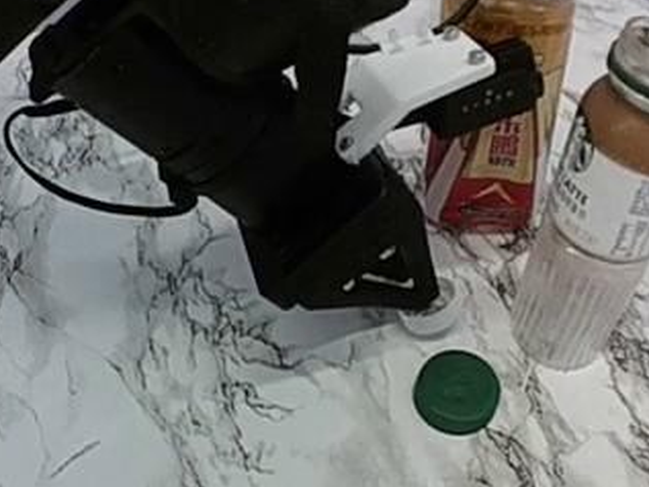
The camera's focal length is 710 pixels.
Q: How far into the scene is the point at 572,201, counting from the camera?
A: Roughly 27.6 centimeters.
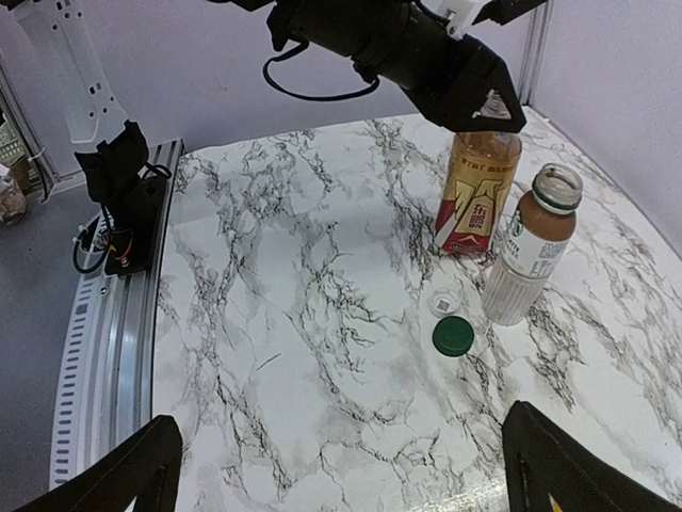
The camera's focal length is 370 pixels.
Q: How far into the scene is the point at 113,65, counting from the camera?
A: Roughly 49.5 centimeters.
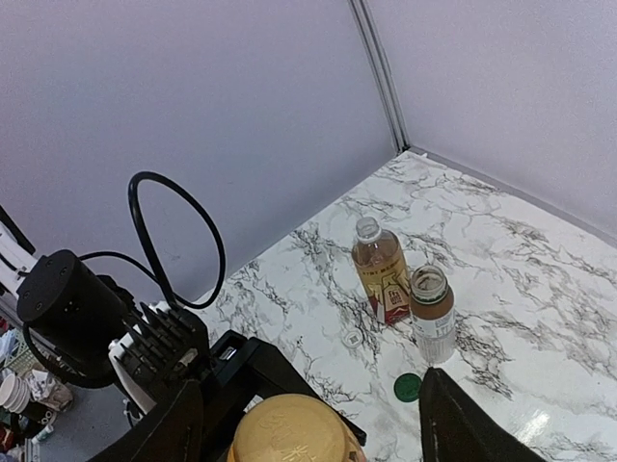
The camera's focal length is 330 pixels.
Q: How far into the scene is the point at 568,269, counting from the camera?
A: Roughly 40.3 centimeters.
